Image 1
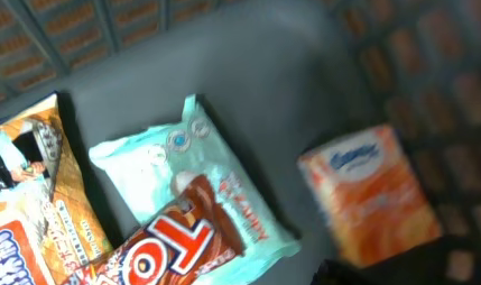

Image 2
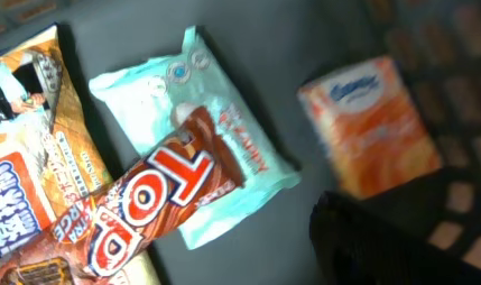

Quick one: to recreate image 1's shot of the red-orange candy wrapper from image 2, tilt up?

Yes.

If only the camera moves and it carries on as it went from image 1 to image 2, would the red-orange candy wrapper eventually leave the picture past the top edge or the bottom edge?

The top edge.

